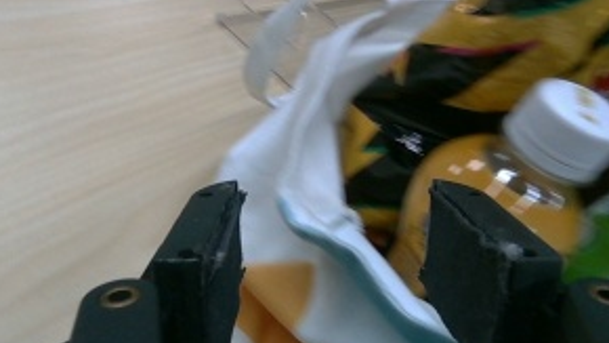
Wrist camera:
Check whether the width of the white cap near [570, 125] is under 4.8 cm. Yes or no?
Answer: yes
